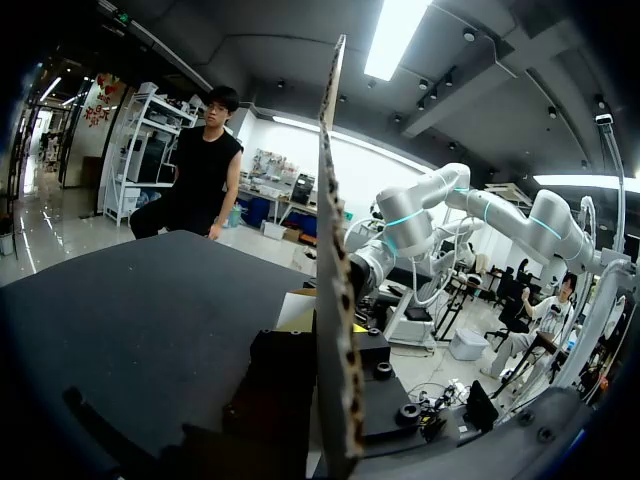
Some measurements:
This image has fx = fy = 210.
The 3D distance between the spot at [266, 276] and the spot at [359, 185] comes to 4.60 m.
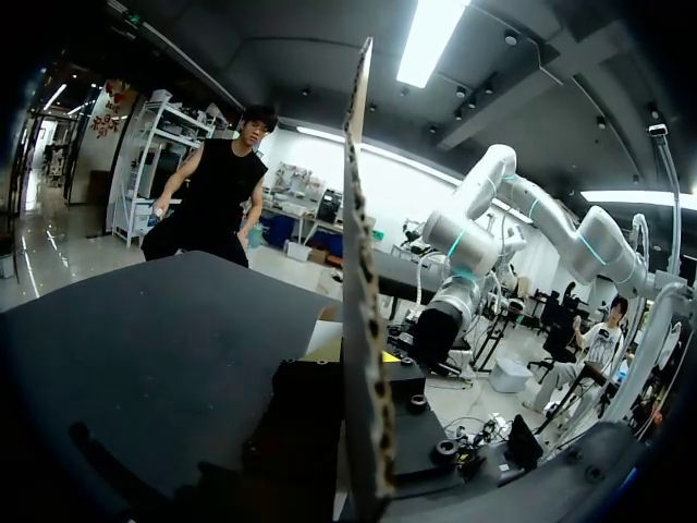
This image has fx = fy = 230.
The 3D distance between the spot at [414, 110] and the spot at [303, 86] comes to 2.30 m.
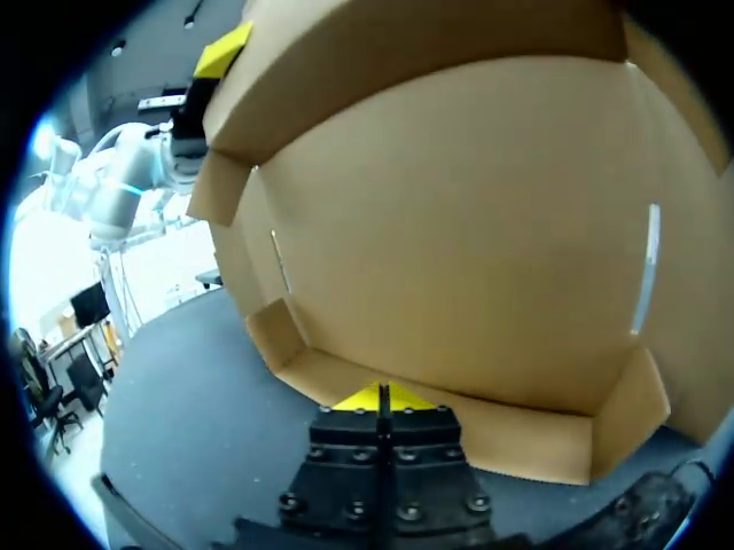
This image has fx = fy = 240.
The 3D distance between the spot at [330, 235] and the spot at [406, 372] comes to 0.09 m.
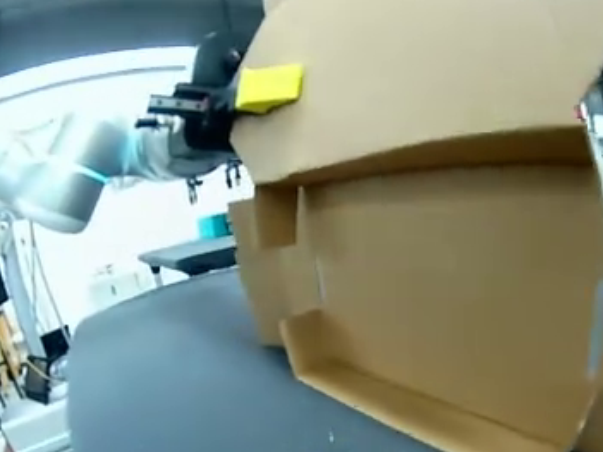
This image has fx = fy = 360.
The 3D distance between the spot at [423, 236] and the spot at [457, 337] comes to 0.05 m.
